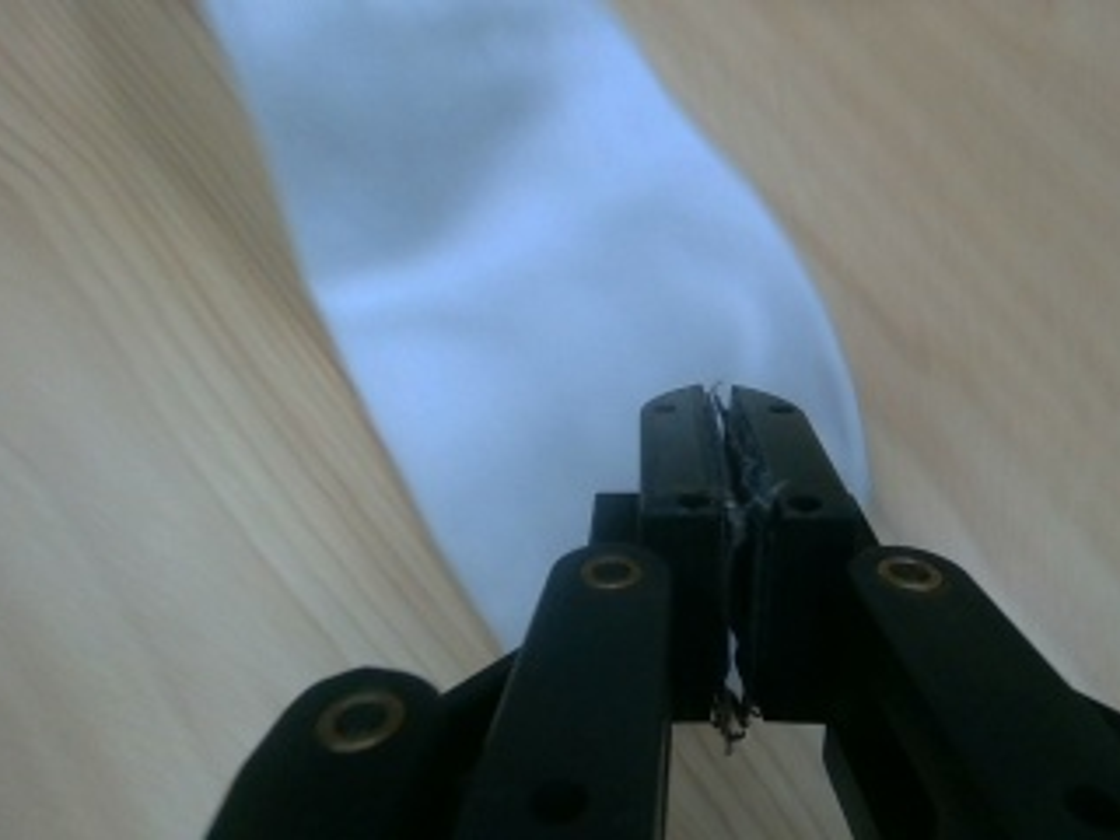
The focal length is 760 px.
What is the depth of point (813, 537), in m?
0.076
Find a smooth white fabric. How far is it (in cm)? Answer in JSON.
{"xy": [551, 264], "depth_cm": 14.0}
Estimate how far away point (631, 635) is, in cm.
6.3
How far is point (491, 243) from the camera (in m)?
0.145
